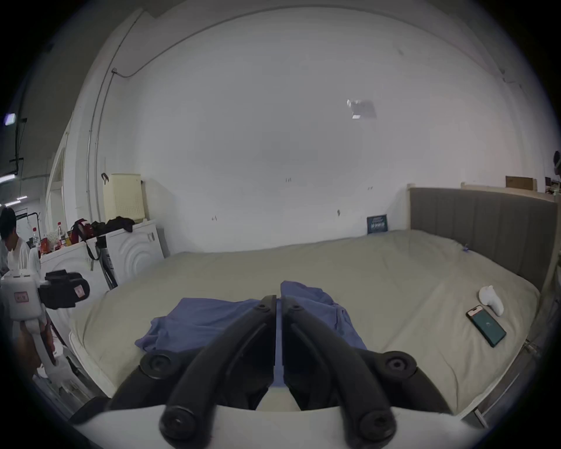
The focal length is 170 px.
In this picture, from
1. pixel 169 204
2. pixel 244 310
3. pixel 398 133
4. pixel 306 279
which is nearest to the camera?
pixel 244 310

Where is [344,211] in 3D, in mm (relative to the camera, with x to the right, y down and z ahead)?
(476, -99, 1181)

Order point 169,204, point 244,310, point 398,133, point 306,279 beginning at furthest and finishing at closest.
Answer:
point 169,204 → point 398,133 → point 306,279 → point 244,310

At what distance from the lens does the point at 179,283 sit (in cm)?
73.3

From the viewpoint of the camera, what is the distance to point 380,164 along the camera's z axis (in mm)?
1078

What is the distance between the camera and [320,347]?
2.17 inches

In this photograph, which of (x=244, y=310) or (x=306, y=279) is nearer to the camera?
(x=244, y=310)

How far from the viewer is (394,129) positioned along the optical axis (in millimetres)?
999

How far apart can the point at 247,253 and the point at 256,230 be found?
8.75 inches

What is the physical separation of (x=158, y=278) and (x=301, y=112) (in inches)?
59.33

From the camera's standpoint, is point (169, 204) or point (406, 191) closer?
point (406, 191)

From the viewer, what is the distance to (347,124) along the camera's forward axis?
1051 millimetres

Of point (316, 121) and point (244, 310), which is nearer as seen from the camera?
point (244, 310)

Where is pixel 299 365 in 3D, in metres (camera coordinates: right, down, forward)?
(0.010, 0.075, 0.068)

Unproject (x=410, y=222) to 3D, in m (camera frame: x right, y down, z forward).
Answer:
(1.006, -0.023, 1.035)

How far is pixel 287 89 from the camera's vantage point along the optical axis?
3.419 ft

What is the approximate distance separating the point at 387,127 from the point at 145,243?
2.212 meters

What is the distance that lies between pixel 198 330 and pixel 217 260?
2.192 feet

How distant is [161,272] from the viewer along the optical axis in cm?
88.2

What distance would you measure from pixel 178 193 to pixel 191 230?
366 millimetres

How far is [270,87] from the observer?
1052mm

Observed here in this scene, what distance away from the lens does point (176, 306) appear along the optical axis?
0.532 m

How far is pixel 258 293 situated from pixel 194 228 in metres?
1.023
